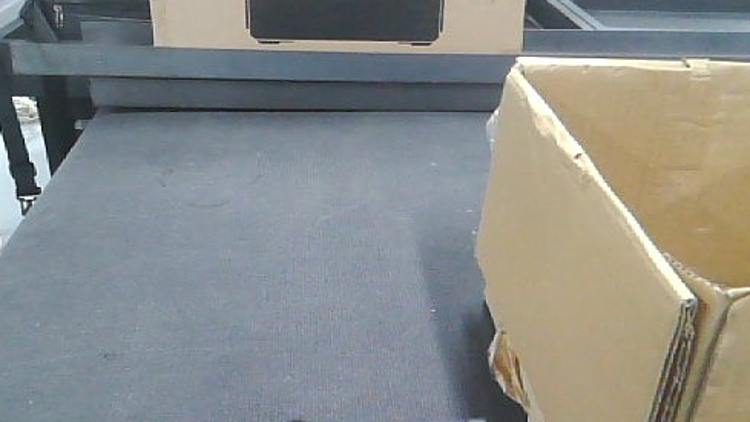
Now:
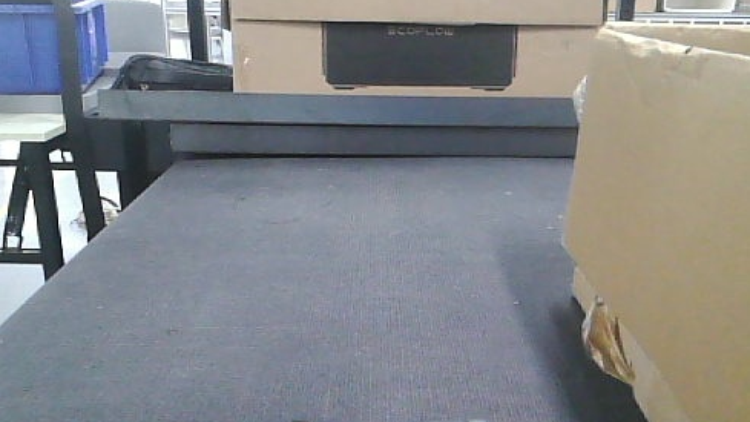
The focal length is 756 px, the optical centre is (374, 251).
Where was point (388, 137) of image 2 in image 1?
[316, 91]
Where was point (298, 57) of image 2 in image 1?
[221, 9]
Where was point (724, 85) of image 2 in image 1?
[602, 221]
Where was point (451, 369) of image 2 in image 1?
[371, 395]
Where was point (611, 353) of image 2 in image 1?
[512, 381]
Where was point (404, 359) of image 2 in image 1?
[328, 385]
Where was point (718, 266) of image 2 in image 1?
[590, 373]
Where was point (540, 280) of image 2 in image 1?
[455, 281]
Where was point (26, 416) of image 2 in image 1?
out of view
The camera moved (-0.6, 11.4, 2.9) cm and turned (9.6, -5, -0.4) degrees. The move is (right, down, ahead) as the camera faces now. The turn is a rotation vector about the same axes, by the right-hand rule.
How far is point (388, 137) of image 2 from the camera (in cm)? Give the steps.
Match in image 1: (316, 91)
Lens distortion: small
Without the rotation = (316, 91) rotated by (-9.6, 5, 0.4) degrees = (383, 220)
Parallax in y = 220 - 137 = 83 px
Pixels from centre = 220 - 251 = -31 px
Depth = (focal length × move down - pixels from centre × move ahead) / parallax = (756 × 11.4 - (-31) × 2.9) / 83 = (8618.4 - (-89.9)) / 83 = 8708.3 / 83 = 104.9 cm
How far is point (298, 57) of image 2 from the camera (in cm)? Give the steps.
Match in image 1: (221, 9)
Lens distortion: small
Without the rotation = (221, 9) rotated by (-9.6, 5, 0.4) degrees = (294, 144)
Parallax in y = 144 - 57 = 87 px
Pixels from centre = 144 - 251 = -107 px
Depth = (focal length × move down - pixels from centre × move ahead) / parallax = (756 × 11.4 - (-107) × 2.9) / 87 = (8618.4 - (-310.3)) / 87 = 8928.7 / 87 = 102.6 cm
